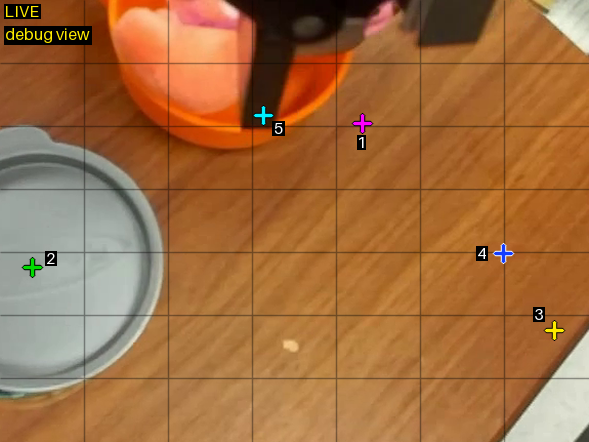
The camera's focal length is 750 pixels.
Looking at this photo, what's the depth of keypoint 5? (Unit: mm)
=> Around 147 mm
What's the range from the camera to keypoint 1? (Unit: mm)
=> Around 301 mm
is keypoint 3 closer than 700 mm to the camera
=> Yes
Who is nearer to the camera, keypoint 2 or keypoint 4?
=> Keypoint 2
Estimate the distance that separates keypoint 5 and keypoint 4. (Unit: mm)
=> Around 181 mm
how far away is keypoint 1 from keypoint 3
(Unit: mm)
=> Around 104 mm
